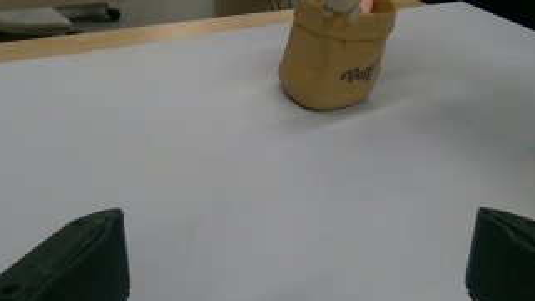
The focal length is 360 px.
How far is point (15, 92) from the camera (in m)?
0.279
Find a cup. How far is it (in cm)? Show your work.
Pixel: (331, 71)
Endpoints: (288, 38), (380, 63)
Size in the image = √((380 - 288)² + (63 - 38)²) = 95 px
Physical size ≈ 7.6 cm
Distance from the camera = focal length · physical size / size in the image = 360 · 7.6 / 95 = 28.8 cm
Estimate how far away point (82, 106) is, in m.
0.275
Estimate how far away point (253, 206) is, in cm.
21.9
